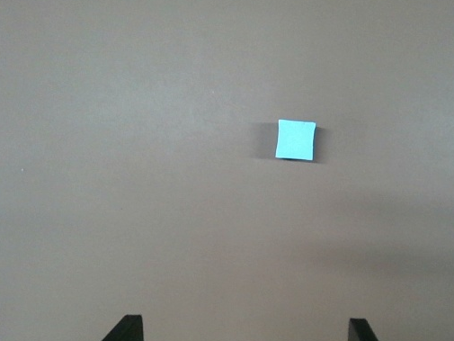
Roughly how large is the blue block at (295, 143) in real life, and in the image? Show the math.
True size ~ 5.7 cm
Edges: (294, 158), (297, 121)
Apparent size = sqrt((297 - 294)**2 + (158 - 121)**2) = 37 px
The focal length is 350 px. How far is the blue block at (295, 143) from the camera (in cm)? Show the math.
Distance = focal length * true size / apparent size = 350 * 5.7 / 37 = 53.9 cm
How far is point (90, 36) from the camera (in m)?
0.600
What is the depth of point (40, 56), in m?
0.609
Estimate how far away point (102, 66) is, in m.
0.607
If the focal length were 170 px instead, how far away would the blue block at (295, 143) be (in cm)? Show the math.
Distance = focal length * true size / apparent size = 170 * 5.7 / 37 = 26.2 cm
